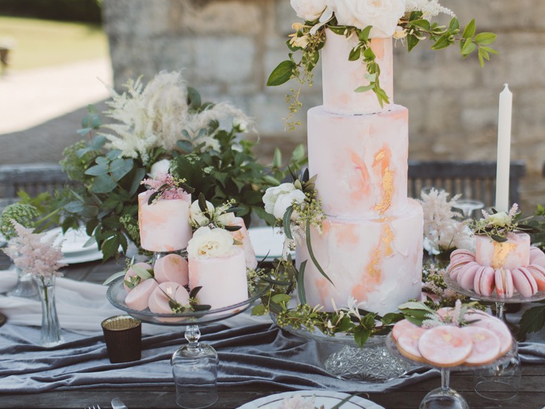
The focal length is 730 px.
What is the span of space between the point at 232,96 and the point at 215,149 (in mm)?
2234

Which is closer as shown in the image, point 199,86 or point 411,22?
point 411,22

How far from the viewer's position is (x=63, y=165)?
6.12 feet

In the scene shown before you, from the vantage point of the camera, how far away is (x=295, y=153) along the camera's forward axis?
1921mm

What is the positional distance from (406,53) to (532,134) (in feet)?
2.68

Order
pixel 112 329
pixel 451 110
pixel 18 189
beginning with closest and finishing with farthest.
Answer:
pixel 112 329 < pixel 18 189 < pixel 451 110

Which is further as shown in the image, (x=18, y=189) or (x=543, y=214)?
(x=18, y=189)

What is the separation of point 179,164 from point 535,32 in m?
2.77

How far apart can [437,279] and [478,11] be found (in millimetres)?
2648

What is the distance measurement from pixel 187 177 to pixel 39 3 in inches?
616

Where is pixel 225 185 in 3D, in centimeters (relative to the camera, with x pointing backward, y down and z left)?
(-175, -5, 11)

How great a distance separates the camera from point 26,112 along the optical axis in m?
8.95

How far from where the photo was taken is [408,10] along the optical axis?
1371 millimetres

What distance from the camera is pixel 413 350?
115 cm

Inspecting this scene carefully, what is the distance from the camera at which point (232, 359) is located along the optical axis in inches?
62.7

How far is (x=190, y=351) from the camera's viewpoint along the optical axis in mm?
1399

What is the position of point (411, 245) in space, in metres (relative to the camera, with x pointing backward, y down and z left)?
(-1.44, 0.08, -0.27)

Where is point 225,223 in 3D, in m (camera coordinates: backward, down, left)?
(-1.37, 0.03, 0.09)

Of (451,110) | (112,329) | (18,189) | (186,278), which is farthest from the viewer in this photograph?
(451,110)

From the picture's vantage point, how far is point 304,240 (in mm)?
1442

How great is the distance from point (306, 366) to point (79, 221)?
732 mm

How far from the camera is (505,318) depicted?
167 cm
